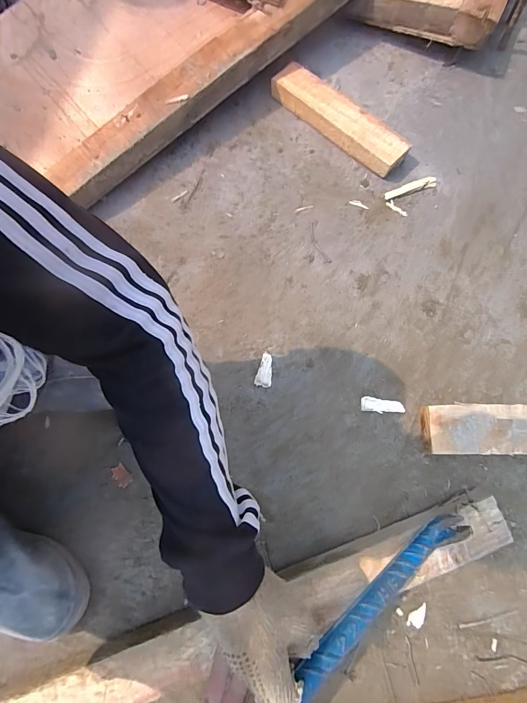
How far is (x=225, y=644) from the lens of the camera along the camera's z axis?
28.1cm

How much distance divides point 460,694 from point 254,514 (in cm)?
37.4

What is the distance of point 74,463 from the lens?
0.539 metres

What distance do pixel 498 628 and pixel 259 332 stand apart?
0.481 meters

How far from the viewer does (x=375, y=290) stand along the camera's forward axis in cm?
53.8

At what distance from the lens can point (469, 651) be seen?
422 mm

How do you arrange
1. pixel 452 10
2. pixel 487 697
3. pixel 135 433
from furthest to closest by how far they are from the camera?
pixel 452 10 → pixel 487 697 → pixel 135 433

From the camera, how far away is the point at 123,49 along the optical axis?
63.4 cm

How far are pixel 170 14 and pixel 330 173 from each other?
0.403 metres

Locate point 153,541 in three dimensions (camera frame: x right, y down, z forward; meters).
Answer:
(-0.139, 0.248, 0.500)

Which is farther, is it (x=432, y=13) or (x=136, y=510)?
(x=432, y=13)

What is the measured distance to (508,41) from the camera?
586mm

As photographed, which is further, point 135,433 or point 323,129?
point 323,129

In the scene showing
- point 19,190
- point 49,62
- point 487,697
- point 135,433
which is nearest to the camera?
point 19,190

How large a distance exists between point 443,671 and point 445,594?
0.079m

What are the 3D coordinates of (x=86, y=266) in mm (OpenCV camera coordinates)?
(-99, -49, 214)

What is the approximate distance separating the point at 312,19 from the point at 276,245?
414mm

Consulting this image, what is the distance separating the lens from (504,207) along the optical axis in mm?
529

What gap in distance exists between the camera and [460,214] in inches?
21.31

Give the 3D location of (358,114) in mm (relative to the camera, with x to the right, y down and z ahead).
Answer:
(159, -391, 560)

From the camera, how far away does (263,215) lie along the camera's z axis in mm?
582

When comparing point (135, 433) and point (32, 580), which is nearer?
point (135, 433)

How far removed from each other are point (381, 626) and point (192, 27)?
3.154ft
